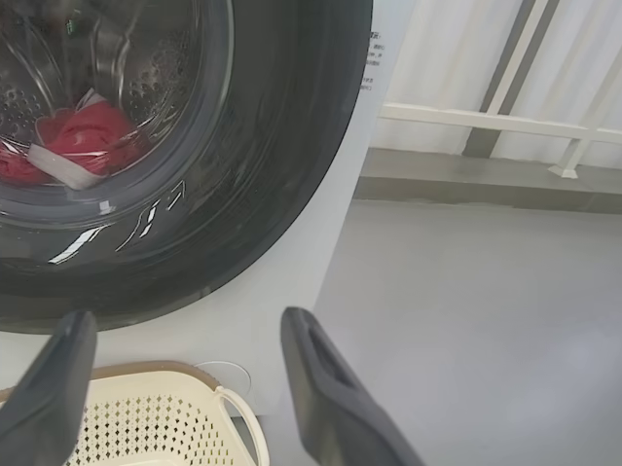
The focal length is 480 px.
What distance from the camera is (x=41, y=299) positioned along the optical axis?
0.383 meters

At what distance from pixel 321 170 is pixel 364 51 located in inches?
3.69

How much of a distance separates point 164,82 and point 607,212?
1823 mm

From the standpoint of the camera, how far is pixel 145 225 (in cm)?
40.0

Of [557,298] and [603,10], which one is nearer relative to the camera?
[557,298]

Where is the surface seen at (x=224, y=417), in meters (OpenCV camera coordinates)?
(-0.092, 0.204, 0.500)

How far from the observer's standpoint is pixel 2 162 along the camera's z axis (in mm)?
431

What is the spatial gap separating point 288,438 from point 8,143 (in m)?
0.526

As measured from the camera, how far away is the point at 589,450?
2.671 ft

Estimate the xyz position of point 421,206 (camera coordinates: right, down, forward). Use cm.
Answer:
(32.4, -7.3, 158.1)

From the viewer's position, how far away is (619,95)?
6.130 feet

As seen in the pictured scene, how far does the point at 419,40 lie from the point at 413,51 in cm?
3.3

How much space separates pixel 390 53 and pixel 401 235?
0.943 meters

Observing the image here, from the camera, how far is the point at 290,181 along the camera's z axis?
1.345ft

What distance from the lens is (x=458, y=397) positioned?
33.29 inches

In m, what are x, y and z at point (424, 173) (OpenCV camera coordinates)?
(0.341, -0.178, 1.634)

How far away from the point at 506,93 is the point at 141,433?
162.2 centimetres

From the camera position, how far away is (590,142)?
188.4cm

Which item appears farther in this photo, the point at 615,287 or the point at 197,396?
the point at 615,287

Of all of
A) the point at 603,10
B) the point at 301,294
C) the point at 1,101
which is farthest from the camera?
the point at 603,10

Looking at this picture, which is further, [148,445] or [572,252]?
[572,252]

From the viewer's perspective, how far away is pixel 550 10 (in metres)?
1.648

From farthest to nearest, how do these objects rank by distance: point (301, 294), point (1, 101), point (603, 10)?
1. point (603, 10)
2. point (301, 294)
3. point (1, 101)
